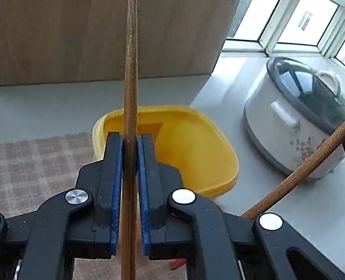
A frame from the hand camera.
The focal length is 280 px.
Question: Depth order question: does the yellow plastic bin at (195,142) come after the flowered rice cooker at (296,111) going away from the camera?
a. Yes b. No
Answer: b

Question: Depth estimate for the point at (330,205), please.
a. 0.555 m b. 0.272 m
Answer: a

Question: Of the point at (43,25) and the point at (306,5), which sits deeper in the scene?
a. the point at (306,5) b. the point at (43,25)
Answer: a

